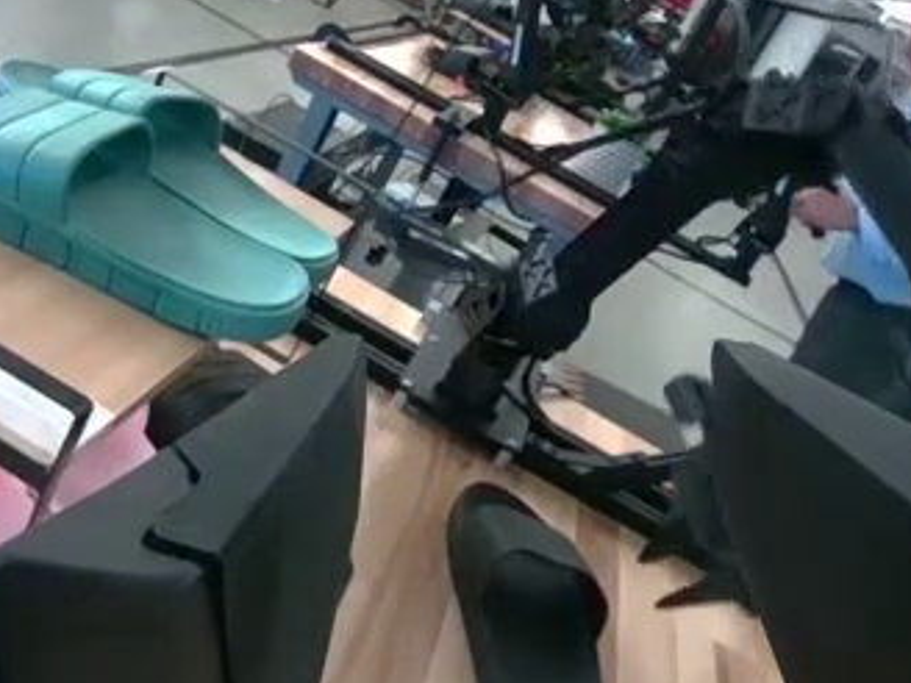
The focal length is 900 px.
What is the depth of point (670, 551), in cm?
80.9
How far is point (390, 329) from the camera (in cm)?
89.7
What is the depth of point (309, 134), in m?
1.97
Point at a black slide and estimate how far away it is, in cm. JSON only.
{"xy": [523, 578], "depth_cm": 57.9}
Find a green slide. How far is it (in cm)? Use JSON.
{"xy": [29, 162], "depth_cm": 46.4}
